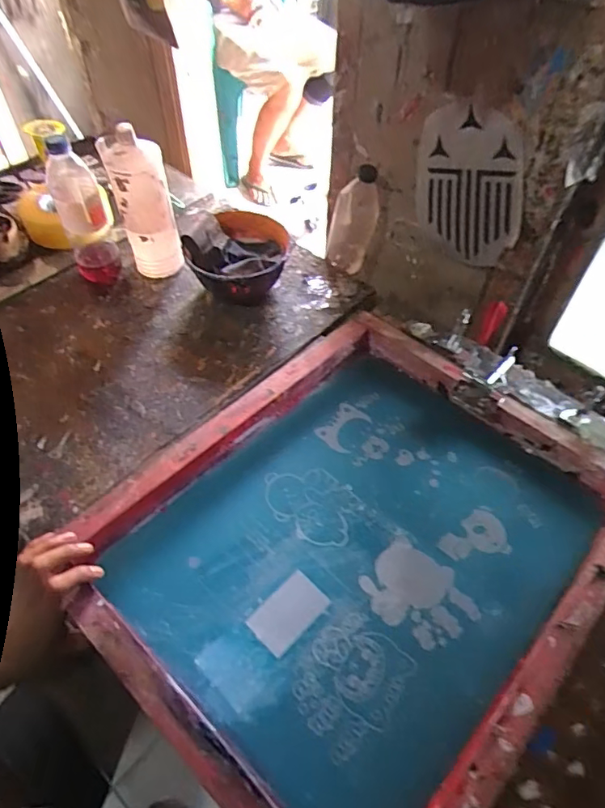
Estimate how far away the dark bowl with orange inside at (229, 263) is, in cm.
86.5
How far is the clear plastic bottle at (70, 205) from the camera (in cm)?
80.8
